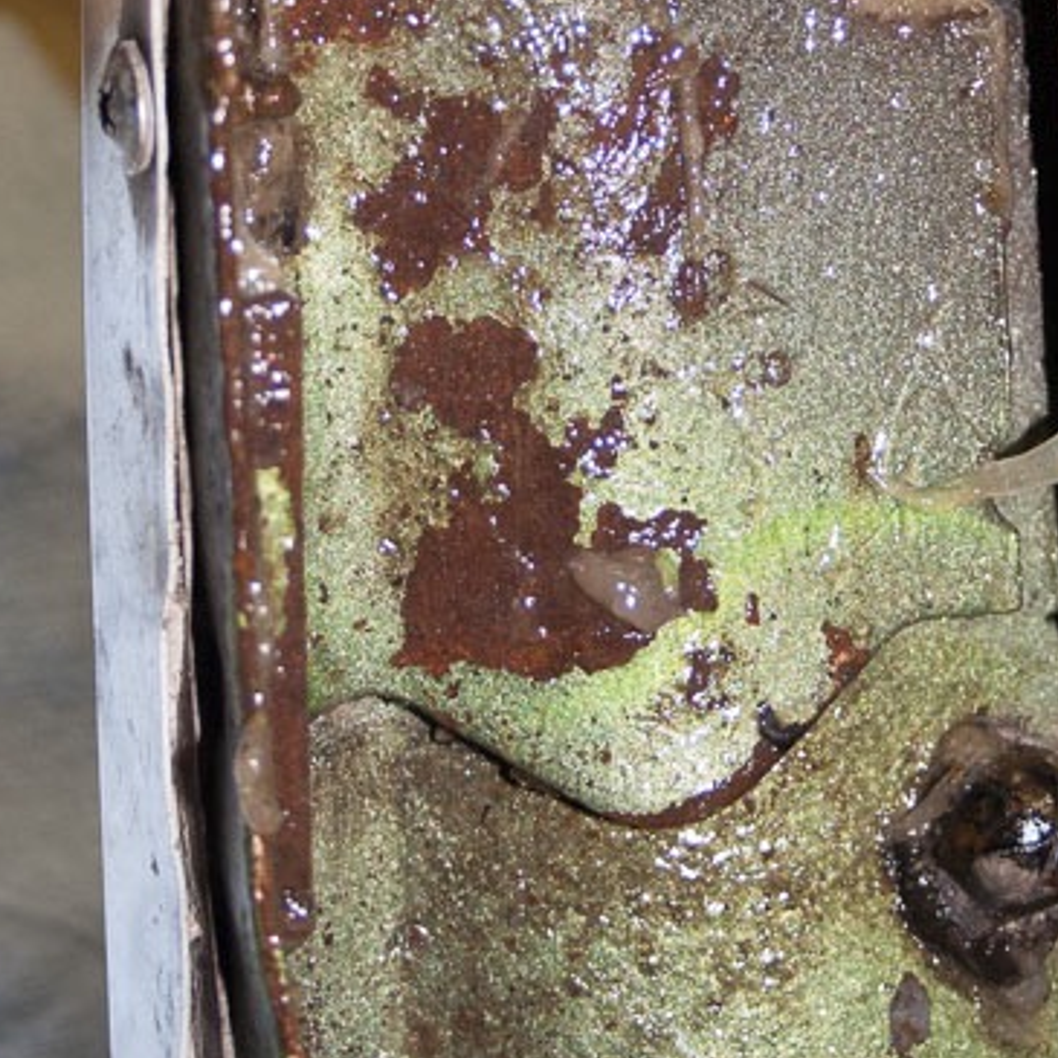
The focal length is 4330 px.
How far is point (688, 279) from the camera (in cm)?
26.5
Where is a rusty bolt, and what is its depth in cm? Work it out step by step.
Position in the image: (995, 850)
Endpoints: (986, 984), (1001, 726)
Apparent size = sqrt((1001 - 986)**2 + (984 - 726)**2) = 258 px
True size ~ 1.6 cm
Depth = focal length * true size / apparent size = 4330 * 1.6 / 258 = 26.9 cm
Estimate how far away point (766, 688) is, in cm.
26.6
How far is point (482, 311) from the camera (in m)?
0.26
